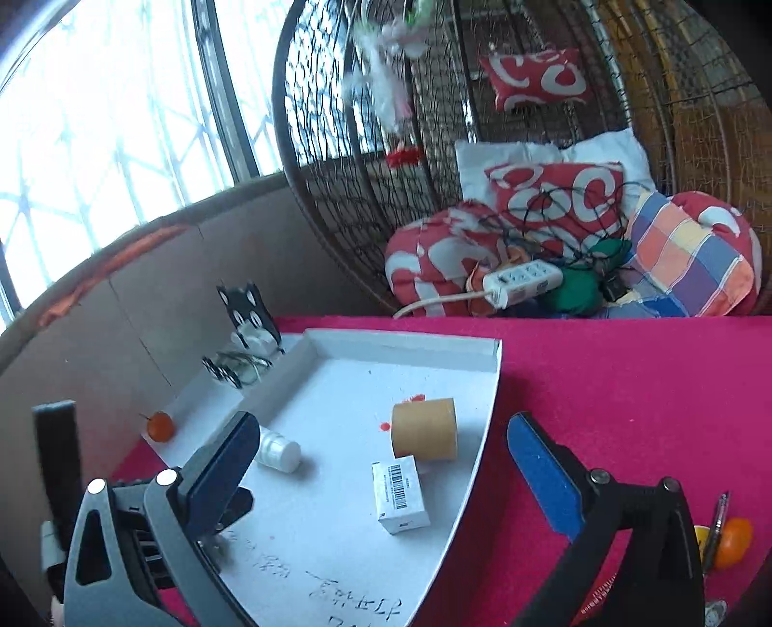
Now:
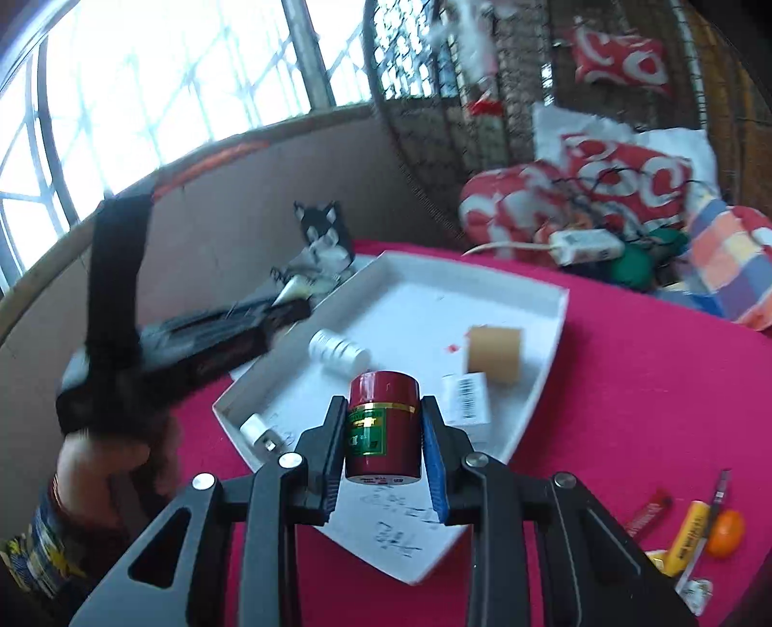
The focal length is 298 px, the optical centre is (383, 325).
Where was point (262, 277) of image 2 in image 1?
[196, 364]
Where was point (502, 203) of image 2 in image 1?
[427, 256]
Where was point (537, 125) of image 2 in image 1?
[460, 165]
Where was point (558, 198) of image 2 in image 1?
[488, 237]
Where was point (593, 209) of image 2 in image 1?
[527, 240]
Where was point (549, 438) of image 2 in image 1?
[503, 509]
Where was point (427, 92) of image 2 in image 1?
[345, 150]
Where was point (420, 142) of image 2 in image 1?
[338, 205]
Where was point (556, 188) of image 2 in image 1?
[484, 228]
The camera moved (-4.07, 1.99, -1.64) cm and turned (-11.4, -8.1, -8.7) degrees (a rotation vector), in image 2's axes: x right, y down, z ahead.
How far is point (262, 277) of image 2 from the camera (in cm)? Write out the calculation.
Match in image 1: (196, 364)
Lens distortion: too large to triangulate
Depth ~ 51.4 cm
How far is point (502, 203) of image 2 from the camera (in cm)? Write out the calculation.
Match in image 1: (427, 256)
Lens distortion: too large to triangulate
Depth ~ 40.5 cm
